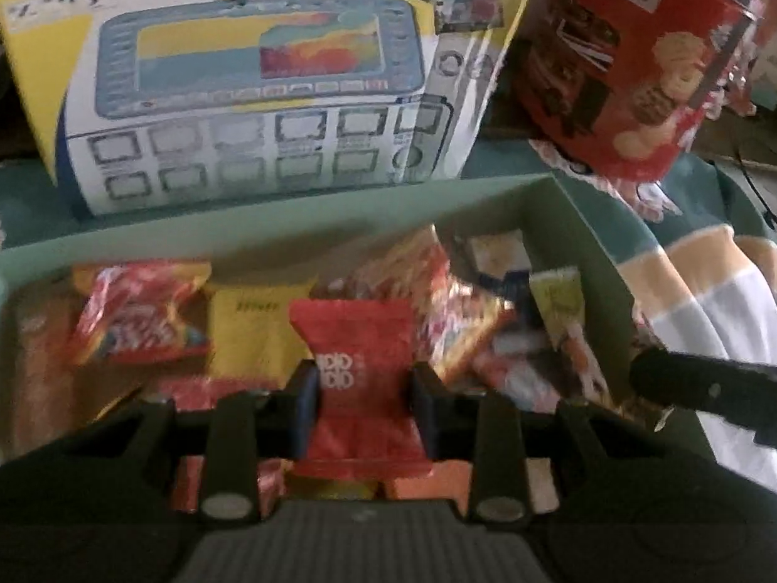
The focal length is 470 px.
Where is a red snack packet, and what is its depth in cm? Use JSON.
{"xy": [366, 435], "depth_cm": 13.8}
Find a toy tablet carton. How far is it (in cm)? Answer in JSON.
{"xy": [213, 29], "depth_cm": 22.1}
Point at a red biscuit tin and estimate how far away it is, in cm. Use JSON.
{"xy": [641, 32], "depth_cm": 28.8}
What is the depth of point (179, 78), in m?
0.240
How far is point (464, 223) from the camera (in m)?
0.318
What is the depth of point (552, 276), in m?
0.282
